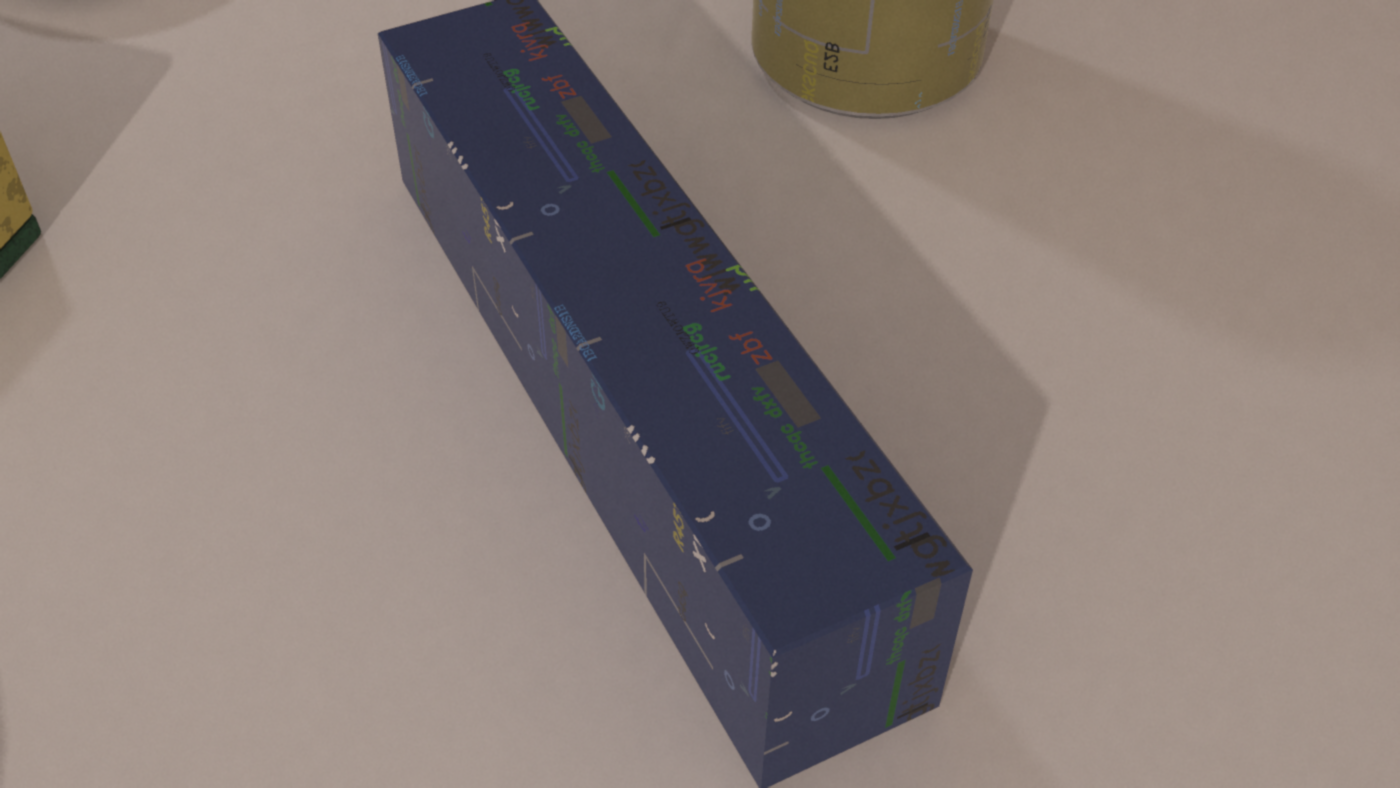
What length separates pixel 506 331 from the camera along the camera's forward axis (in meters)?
0.354

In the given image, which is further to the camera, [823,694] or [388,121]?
[388,121]

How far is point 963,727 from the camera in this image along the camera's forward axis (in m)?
0.301

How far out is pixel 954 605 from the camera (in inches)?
10.84

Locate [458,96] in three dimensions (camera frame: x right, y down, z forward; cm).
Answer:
(-5.5, -6.8, 35.4)

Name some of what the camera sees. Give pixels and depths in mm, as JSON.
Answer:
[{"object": "box", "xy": [676, 395], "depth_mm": 294}]

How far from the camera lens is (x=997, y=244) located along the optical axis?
39.3cm

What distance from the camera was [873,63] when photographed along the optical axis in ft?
1.338

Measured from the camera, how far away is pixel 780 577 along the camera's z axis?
266 mm

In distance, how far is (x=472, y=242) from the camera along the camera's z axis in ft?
1.164

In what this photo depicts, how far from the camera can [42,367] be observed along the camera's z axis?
1.185 ft

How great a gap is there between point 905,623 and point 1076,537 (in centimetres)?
7.6

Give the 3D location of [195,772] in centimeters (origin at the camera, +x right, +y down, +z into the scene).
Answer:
(-9.5, 7.1, 29.3)

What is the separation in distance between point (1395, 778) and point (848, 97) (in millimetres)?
216

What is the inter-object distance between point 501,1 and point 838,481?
0.166m

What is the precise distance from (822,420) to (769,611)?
0.145ft

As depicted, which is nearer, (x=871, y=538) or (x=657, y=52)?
(x=871, y=538)
